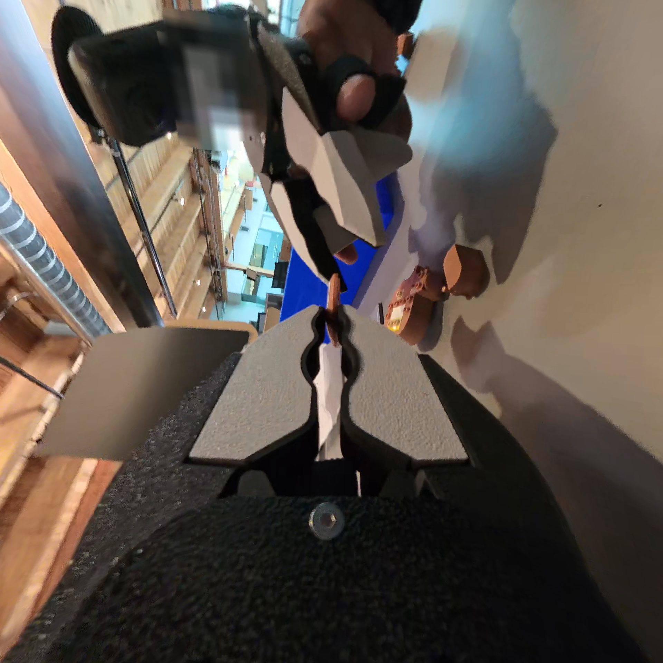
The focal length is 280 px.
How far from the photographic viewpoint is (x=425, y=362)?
3.61 inches

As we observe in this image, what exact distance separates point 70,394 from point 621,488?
881mm

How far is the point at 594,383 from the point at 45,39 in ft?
13.35

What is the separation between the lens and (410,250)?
252 millimetres

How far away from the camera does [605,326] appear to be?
0.09 meters

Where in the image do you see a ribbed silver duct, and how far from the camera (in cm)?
(46, 265), 203.6 cm

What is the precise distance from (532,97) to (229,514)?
212 mm

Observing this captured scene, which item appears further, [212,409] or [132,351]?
[132,351]

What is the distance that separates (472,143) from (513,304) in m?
0.12

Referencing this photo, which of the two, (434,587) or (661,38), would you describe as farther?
(661,38)

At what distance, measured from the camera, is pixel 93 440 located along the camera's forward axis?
0.56 meters

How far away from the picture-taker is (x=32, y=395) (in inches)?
109.42

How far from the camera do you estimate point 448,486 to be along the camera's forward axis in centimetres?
5.8

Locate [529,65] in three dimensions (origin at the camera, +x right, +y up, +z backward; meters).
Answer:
(0.104, 0.140, -0.147)

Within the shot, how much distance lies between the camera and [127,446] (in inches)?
21.43

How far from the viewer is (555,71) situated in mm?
129

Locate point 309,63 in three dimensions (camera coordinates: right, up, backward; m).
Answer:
(-0.010, 0.127, -0.132)

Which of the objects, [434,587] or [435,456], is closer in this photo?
[434,587]
